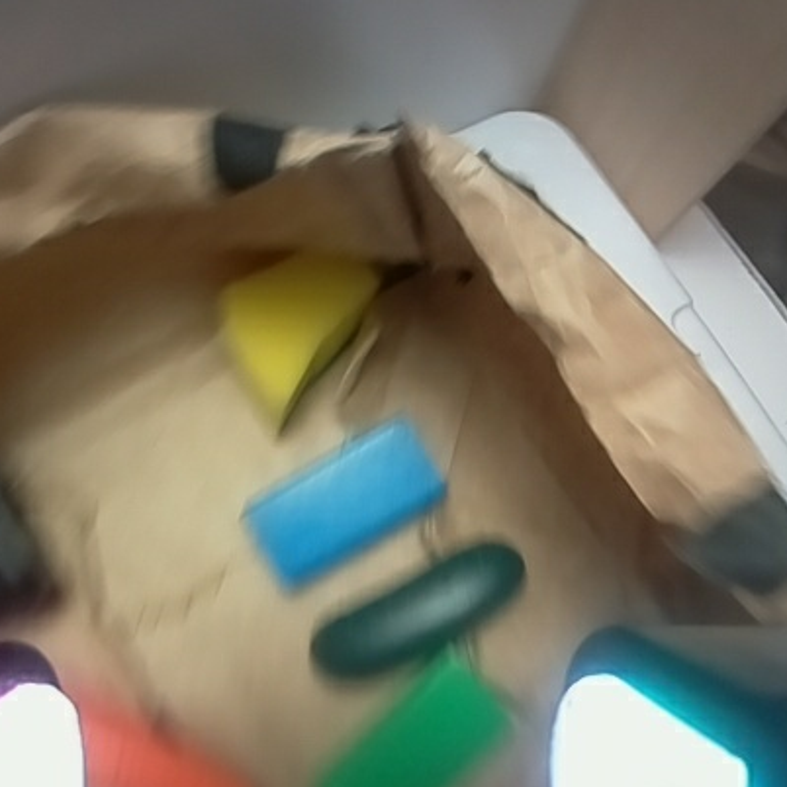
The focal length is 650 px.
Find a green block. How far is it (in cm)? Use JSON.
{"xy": [414, 756], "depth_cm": 17.8}
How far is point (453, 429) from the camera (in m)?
0.21
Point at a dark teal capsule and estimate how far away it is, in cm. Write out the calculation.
Location: (417, 607)
Edges: (317, 670), (523, 561)
Size in pixels = sqrt((523 - 317)^2 + (670 - 561)^2) = 233 px
Actual size: about 6.8 cm
Depth = focal length * actual size / size in pixels = 650 * 6.8 / 233 = 19.0 cm
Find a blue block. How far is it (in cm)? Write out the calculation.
Location: (347, 500)
Edges: (263, 553), (428, 452)
Size in pixels = sqrt((428 - 263)^2 + (553 - 452)^2) = 193 px
Actual size: about 5.9 cm
Depth = focal length * actual size / size in pixels = 650 * 5.9 / 193 = 19.9 cm
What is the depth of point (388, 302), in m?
0.22
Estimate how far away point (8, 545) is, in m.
0.18
